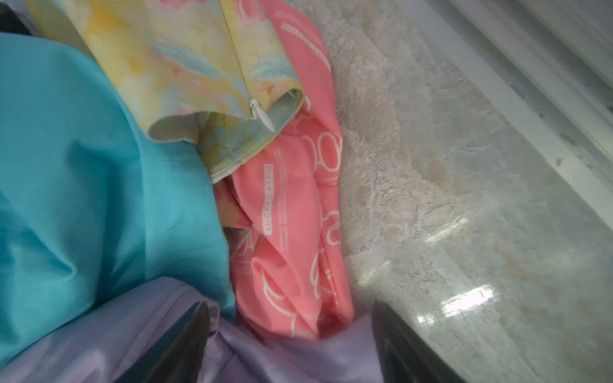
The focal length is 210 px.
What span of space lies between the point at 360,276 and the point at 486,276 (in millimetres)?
77

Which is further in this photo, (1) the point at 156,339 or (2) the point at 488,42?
(2) the point at 488,42

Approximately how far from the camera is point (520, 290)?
0.424ft

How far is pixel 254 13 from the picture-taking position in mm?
113

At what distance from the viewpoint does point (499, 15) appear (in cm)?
13.7

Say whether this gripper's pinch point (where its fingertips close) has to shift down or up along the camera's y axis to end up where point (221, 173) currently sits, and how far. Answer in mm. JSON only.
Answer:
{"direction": "up", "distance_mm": 61}

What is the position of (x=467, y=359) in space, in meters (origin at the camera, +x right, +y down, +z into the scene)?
(0.119, 0.105, 0.144)

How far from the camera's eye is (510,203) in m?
0.127

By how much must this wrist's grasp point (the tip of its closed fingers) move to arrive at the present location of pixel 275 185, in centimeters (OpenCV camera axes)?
(-0.8, -5.4, 3.4)

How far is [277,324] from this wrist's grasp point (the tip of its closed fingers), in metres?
0.061

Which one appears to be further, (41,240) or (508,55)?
(508,55)

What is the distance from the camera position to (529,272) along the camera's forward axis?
127 mm

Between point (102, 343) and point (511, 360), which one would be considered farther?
point (511, 360)

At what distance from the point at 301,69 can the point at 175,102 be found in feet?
0.244

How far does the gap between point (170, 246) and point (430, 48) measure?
0.203m

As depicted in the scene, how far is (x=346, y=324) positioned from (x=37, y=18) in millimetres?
300

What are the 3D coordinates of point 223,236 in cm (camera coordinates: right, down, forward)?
(-4.4, 2.7, 14.0)

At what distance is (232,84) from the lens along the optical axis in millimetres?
105

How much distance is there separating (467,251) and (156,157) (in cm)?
19.4

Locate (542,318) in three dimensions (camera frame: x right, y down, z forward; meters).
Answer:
(0.149, 0.070, 0.127)

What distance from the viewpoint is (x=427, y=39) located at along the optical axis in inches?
5.33

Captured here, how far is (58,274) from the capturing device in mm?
101

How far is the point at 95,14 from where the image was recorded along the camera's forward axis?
0.309ft

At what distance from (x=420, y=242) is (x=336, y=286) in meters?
0.065

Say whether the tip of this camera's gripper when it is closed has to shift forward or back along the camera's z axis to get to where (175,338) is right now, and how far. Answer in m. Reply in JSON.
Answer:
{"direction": "back", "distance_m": 0.023}
